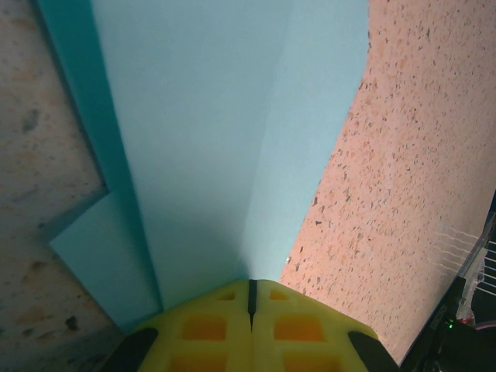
(1) The light-turquoise paper at <210, 139>: how do the jaws need to move on all three axes to get there (cm)? Answer in a sentence.
Solution: Relative to the jaws and in their own frame, the light-turquoise paper at <210, 139> is 1.0 cm left, 5.1 cm up and 0.1 cm back.
